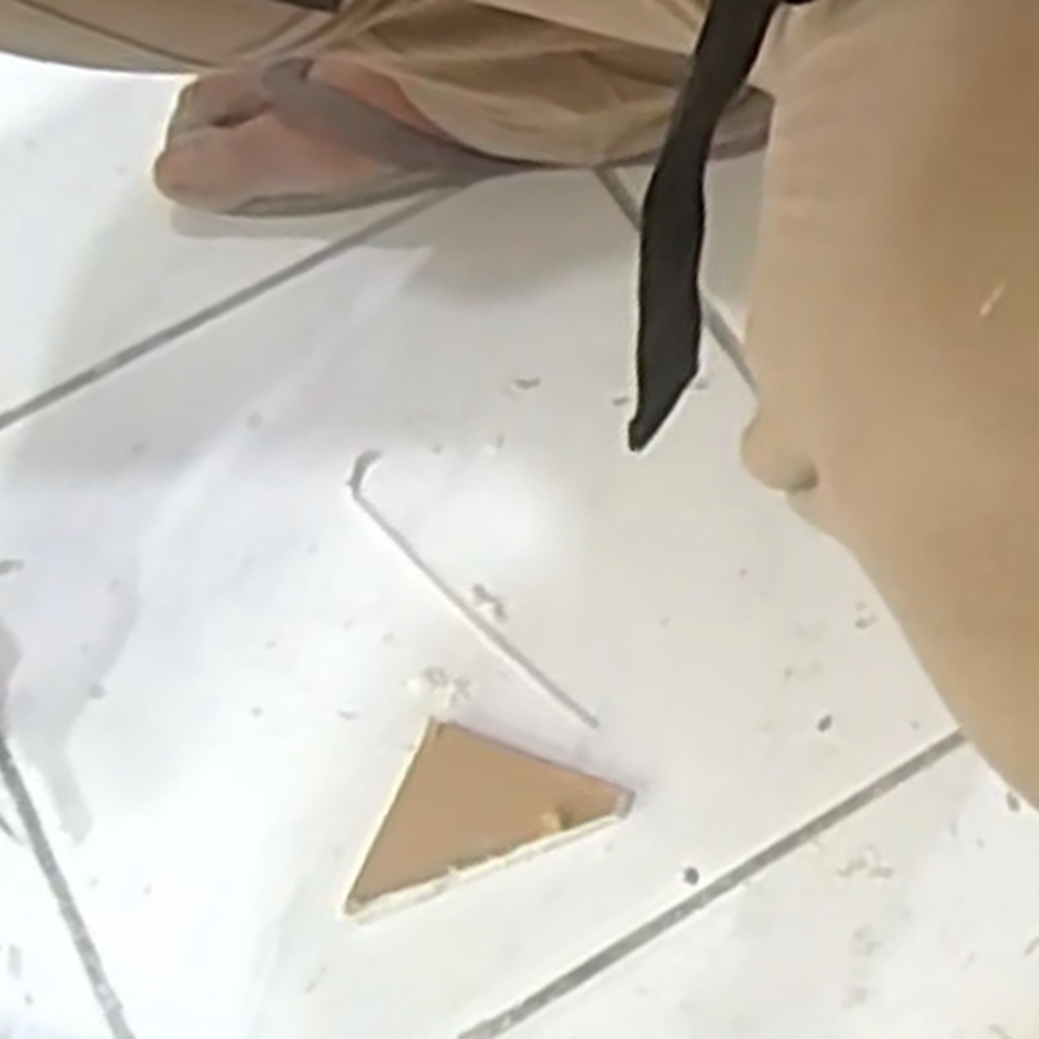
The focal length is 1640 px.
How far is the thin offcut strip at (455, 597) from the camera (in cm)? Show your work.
Opposite edges: (363, 451), (588, 727)
True size ≈ 12.8 cm
Apparent size = √((588 − 363)² + (727 − 451)²) = 356 px
Depth = focal length × true size ÷ apparent size = 1640 × 12.8 ÷ 356 = 59.0 cm
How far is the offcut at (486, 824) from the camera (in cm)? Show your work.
Opposite edges: (342, 910), (633, 794)
True size ≈ 10.4 cm
Apparent size = √((633 − 342)² + (910 − 794)²) = 313 px
Depth = focal length × true size ÷ apparent size = 1640 × 10.4 ÷ 313 = 54.5 cm
